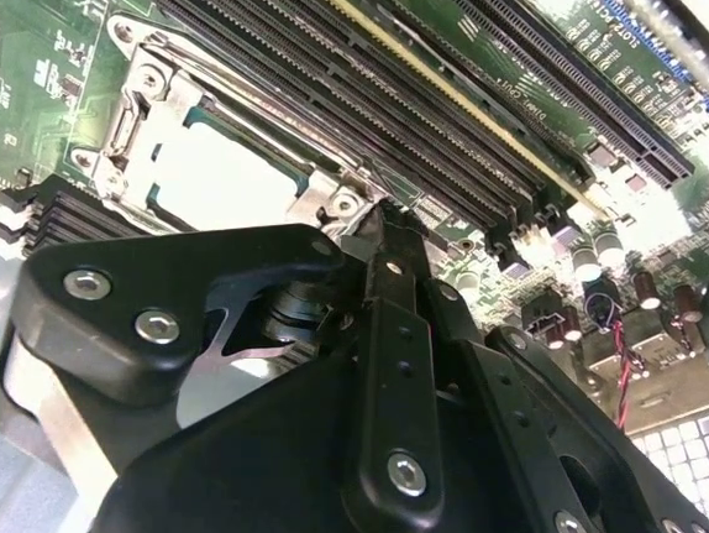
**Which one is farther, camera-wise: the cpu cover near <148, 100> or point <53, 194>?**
point <53, 194>

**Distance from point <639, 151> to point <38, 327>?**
0.139 m

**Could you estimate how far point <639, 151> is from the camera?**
0.128 m

